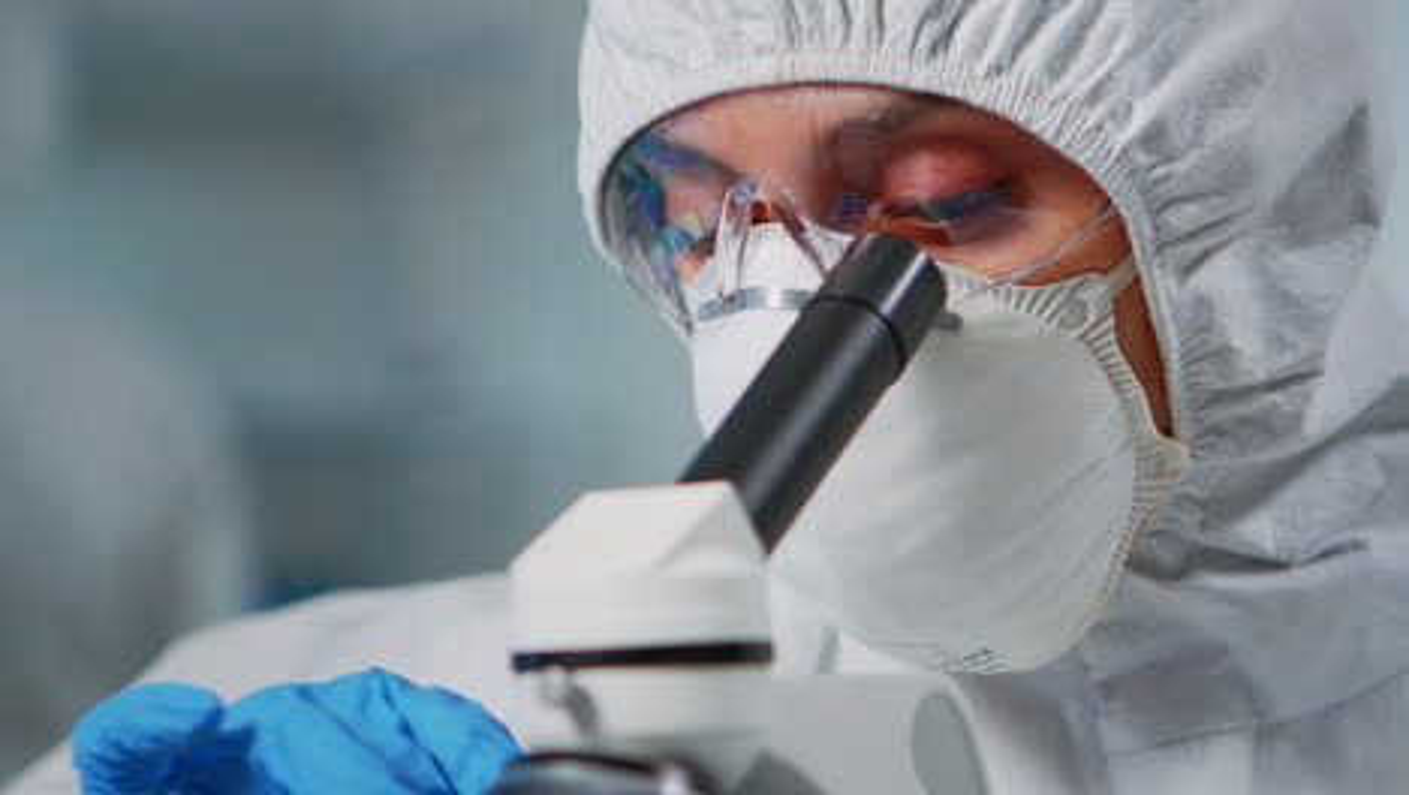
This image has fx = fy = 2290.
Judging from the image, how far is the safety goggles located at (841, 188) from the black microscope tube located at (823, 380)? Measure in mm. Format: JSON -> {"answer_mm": 112}
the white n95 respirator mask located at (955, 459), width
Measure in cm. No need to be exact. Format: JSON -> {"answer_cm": 13}
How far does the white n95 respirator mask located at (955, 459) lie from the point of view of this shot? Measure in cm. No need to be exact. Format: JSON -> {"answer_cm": 57}
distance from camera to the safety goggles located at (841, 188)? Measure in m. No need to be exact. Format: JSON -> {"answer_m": 0.58}
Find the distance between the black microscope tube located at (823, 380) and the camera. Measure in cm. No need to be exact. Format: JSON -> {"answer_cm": 48}
